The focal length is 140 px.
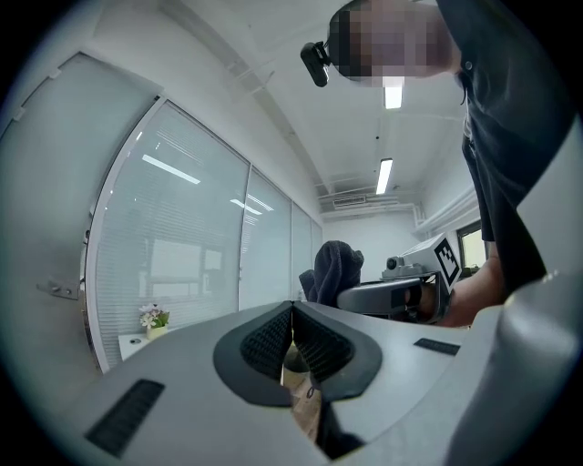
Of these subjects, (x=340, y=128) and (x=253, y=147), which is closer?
(x=253, y=147)

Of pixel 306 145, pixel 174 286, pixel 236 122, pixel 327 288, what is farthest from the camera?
pixel 306 145

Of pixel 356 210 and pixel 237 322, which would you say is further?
pixel 356 210

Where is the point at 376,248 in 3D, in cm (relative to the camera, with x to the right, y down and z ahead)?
(218.6, 34.6, 322.8)

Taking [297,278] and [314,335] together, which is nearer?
[314,335]

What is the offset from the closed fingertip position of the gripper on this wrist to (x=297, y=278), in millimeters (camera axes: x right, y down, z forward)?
(80, 665, 2099)

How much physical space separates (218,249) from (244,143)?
1.205m

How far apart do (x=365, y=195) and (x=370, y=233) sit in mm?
1016

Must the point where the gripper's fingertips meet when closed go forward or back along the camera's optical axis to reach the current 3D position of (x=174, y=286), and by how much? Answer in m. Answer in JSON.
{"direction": "forward", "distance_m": 0.599}

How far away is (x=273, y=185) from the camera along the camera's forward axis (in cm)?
185.4

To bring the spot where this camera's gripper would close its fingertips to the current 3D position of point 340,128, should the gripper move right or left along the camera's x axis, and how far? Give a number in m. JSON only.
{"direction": "right", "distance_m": 0.791}

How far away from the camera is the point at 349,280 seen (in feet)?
0.446

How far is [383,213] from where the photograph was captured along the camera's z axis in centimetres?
336.3

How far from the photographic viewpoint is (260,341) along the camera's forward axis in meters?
0.065

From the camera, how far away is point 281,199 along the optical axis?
79.71 inches

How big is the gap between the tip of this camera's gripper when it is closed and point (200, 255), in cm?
105.9

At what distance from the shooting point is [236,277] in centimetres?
117.5

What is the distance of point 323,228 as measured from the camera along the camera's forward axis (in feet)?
12.695

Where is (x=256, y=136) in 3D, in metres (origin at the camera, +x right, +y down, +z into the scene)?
(-0.461, -1.269, 1.536)

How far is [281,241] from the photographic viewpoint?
1897 millimetres

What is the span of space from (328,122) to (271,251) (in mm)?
2176

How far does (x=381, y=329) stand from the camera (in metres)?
0.053

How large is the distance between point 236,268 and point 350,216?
3410 mm

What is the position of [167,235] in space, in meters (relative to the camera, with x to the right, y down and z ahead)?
(-0.802, 0.004, 0.707)

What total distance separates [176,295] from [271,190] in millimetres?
1541

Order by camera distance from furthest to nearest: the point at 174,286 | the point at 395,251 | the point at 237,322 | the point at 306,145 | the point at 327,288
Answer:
the point at 395,251 → the point at 306,145 → the point at 174,286 → the point at 327,288 → the point at 237,322

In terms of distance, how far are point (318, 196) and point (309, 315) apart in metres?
3.842
